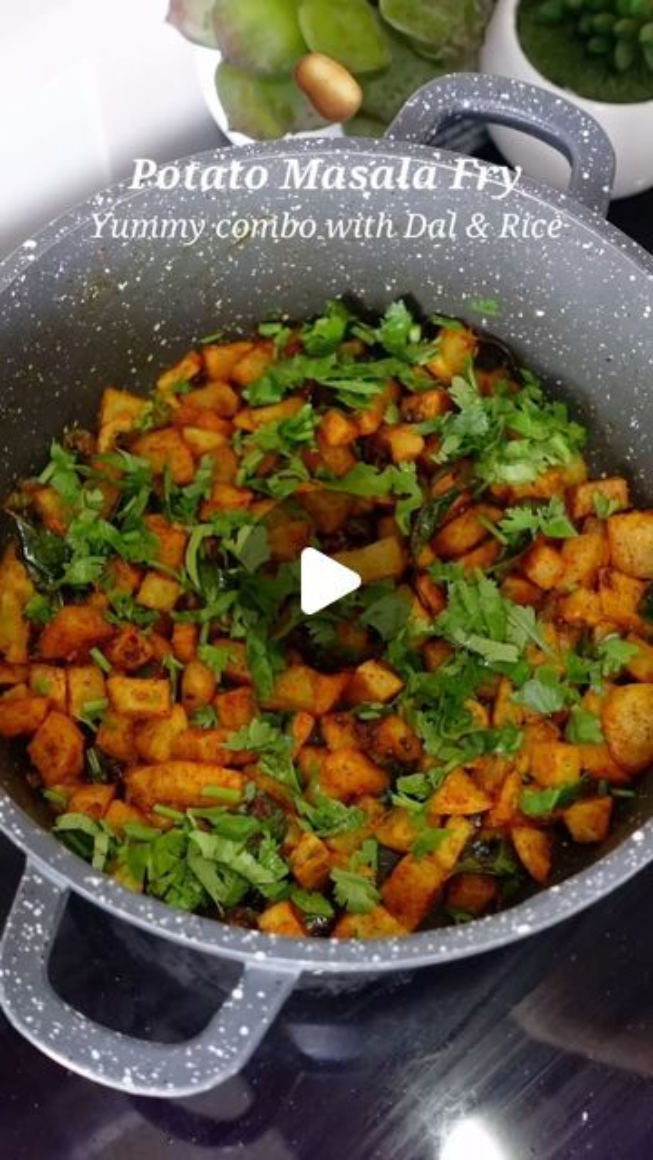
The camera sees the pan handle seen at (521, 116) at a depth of 40.9 inches.
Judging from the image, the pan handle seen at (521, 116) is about 3.7 inches long.
